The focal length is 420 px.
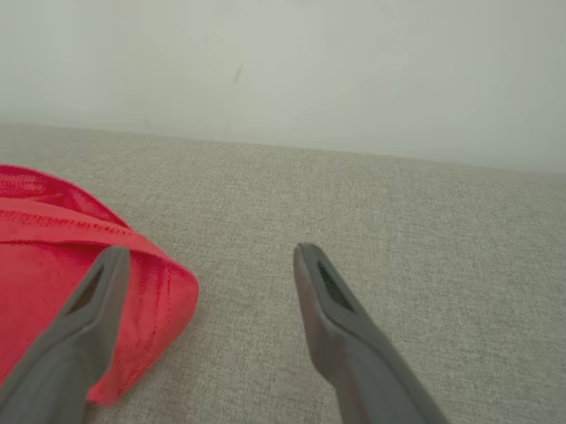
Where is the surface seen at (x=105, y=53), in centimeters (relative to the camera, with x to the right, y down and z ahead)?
(-19.7, -17.7, 45.0)

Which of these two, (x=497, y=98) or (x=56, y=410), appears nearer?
(x=56, y=410)

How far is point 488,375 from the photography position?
16.9 cm

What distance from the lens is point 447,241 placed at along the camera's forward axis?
0.23 metres

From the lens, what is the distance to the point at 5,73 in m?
0.48

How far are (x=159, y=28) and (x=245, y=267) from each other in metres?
0.32

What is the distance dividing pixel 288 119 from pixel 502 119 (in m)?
0.20

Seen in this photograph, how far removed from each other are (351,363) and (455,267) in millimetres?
155

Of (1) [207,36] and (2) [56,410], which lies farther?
(1) [207,36]

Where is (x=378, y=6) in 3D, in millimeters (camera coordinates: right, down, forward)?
(82, -180, 390)

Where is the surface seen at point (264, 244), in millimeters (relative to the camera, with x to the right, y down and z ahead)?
(-10, 18, 227)

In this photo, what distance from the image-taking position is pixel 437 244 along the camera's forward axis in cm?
23.0

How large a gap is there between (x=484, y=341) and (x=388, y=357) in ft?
0.41

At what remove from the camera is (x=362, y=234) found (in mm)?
235

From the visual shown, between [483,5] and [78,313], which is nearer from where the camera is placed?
[78,313]

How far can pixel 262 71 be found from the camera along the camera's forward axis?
1.434 feet

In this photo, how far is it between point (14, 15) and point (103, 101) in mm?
128

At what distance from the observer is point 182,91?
0.46 m

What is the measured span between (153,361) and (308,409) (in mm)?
64

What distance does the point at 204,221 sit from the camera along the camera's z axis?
0.24 metres

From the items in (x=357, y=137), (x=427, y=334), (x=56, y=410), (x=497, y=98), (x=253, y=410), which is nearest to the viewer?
(x=56, y=410)

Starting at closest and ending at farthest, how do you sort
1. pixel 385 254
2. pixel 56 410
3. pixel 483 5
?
pixel 56 410, pixel 385 254, pixel 483 5

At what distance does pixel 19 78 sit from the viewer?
1.579 ft
